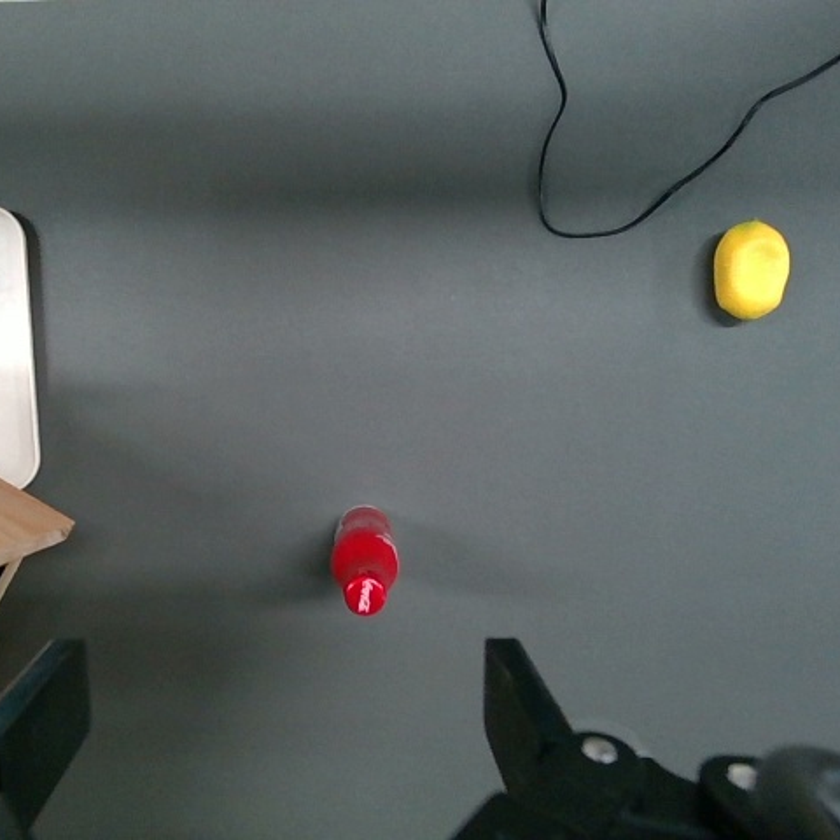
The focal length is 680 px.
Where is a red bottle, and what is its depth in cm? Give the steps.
Pixel: (368, 562)
Edge pixels: (331, 561), (399, 561)
Apparent size = 399 - 331 = 68 px
Physical size ≈ 5.1 cm
Distance = focal length * physical size / apparent size = 680 * 5.1 / 68 = 51.0 cm
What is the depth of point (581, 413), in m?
0.61
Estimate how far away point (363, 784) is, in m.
0.64
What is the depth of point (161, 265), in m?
0.62
